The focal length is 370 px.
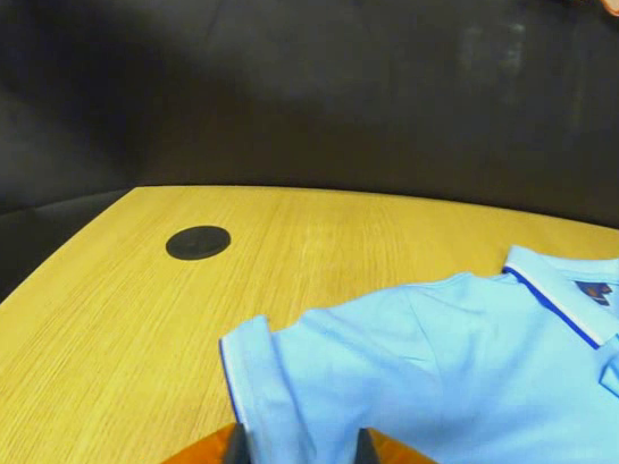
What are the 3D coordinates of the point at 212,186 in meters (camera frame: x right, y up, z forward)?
(-0.105, 0.059, 0.388)

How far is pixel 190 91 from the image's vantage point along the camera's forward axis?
1.060ft

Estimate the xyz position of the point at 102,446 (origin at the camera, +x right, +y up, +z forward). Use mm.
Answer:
(-92, -100, 112)

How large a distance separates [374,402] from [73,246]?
0.280 metres

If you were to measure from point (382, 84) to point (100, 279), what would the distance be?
30.2 cm

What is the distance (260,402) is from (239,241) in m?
0.164

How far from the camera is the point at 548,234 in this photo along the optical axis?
1.065 feet

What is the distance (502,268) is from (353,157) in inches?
7.33

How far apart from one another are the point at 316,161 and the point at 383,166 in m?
0.067

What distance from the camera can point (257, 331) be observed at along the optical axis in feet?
0.581

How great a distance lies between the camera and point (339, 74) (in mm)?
310

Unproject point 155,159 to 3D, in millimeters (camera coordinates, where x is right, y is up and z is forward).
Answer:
(-166, 96, 367)

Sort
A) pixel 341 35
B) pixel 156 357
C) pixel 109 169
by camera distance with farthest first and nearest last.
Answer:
pixel 109 169 > pixel 341 35 > pixel 156 357

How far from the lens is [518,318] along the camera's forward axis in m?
0.199

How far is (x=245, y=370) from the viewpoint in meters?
0.152

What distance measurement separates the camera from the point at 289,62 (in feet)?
1.006

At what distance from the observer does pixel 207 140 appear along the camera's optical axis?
35.4cm

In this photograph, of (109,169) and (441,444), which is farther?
(109,169)

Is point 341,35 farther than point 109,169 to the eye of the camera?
No

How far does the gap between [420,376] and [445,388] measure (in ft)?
0.048

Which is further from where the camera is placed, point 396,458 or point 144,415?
point 144,415

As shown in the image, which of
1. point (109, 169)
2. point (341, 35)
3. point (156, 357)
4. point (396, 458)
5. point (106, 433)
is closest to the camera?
point (396, 458)

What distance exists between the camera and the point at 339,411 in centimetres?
13.8
